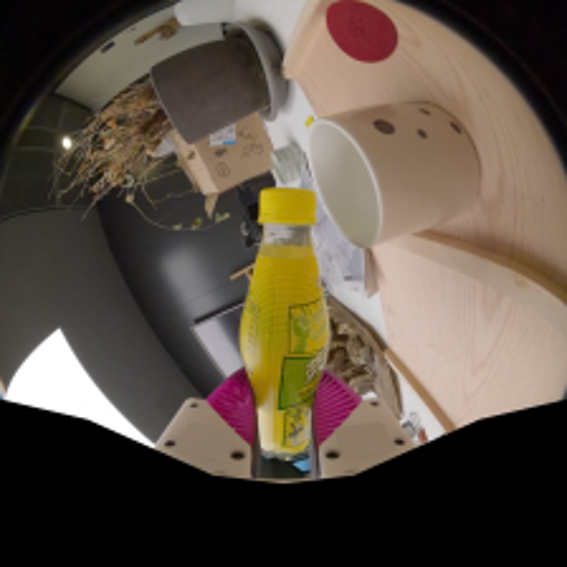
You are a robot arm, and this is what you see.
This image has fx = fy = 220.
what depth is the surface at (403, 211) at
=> It's about 88 millimetres away.
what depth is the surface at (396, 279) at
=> It's about 282 millimetres away.
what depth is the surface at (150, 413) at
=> It's about 1609 millimetres away.
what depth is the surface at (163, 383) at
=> It's about 2118 millimetres away.
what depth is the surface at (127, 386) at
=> It's about 1522 millimetres away.
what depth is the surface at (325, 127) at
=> It's about 102 millimetres away.
